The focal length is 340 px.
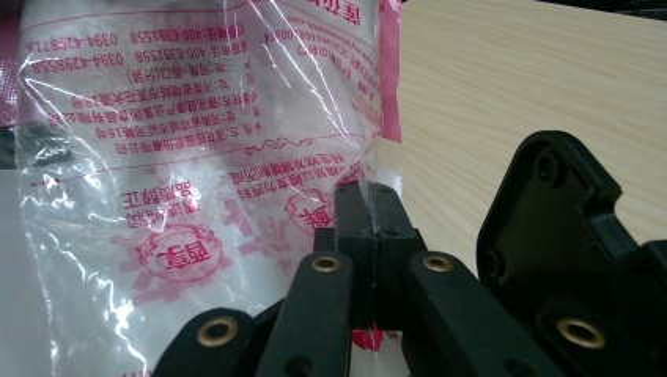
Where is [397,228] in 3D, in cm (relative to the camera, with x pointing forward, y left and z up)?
(8.6, -1.6, -1.0)

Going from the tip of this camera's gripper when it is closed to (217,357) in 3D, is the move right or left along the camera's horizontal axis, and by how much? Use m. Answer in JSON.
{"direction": "left", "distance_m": 0.026}

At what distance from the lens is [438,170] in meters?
0.301

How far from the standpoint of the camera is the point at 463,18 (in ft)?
1.559

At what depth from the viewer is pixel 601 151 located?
0.272 metres

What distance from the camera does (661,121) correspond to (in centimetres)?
27.8

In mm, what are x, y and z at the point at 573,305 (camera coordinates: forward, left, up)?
(69, -49, -24)

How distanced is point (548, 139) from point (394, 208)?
41mm

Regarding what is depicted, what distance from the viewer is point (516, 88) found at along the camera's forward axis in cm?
34.8

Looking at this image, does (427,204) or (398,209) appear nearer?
(398,209)

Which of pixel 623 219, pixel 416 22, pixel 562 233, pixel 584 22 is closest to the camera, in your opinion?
pixel 562 233

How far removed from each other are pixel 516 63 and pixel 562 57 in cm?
4.5

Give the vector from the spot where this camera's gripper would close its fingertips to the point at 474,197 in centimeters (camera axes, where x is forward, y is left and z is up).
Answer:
(16.1, -10.4, -0.1)

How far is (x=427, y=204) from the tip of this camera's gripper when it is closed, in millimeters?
181

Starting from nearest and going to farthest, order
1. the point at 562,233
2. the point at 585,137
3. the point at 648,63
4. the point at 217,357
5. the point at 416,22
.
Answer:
the point at 217,357, the point at 562,233, the point at 585,137, the point at 648,63, the point at 416,22

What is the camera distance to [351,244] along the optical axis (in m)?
0.082

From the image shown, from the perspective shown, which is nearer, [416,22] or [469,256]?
[469,256]

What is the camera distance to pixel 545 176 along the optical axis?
8.6 cm

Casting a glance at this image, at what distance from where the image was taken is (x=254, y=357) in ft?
0.190

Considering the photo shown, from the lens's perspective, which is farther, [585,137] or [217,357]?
[585,137]

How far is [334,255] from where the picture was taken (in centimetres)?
7.6

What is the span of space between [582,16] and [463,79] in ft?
0.579

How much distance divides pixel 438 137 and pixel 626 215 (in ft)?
0.509

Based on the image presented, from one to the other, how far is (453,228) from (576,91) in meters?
0.198

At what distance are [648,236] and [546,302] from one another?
0.205m

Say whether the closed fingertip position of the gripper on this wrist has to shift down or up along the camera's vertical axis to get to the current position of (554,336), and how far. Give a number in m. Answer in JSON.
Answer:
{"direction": "down", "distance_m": 0.017}

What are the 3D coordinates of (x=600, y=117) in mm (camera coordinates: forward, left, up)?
(297, -234, 62)
